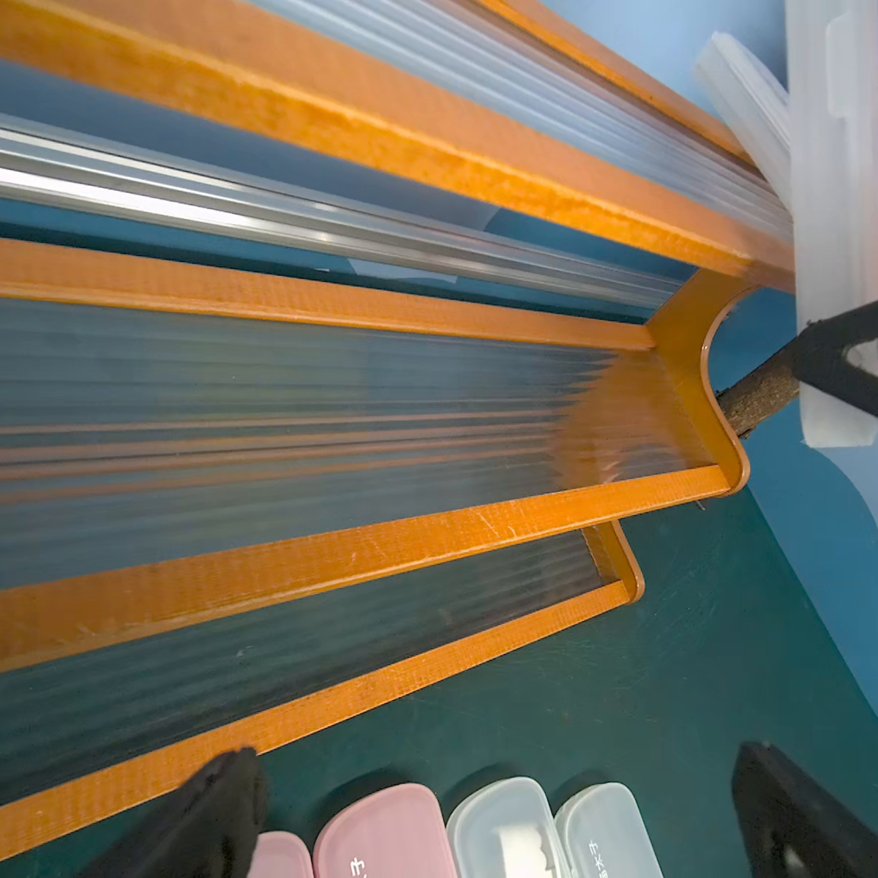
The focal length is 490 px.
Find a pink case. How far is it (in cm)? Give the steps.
Position in the image: (384, 839)
Endpoints: (322, 830), (445, 830)
Size in pixels = 445 − 322 = 123 px
True size ≈ 7.1 cm
Distance = focal length × true size / size in pixels = 490 × 7.1 / 123 = 28.3 cm
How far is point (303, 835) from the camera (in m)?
0.270
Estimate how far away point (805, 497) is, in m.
0.679
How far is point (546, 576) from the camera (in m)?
0.421
